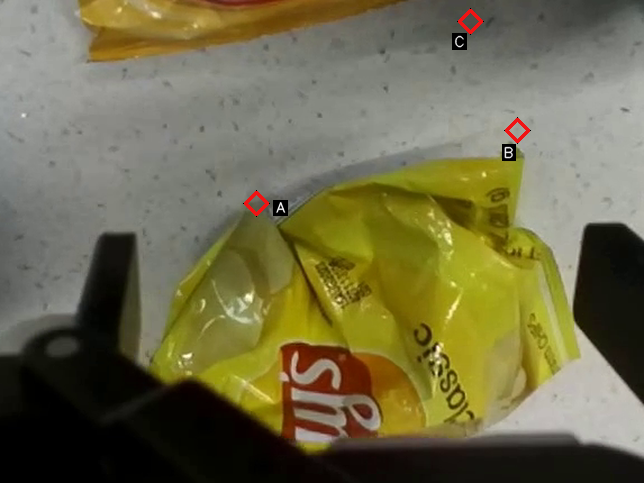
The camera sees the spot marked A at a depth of 277 millimeters.
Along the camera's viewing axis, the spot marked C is 246 millimeters out.
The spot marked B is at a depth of 274 millimeters.
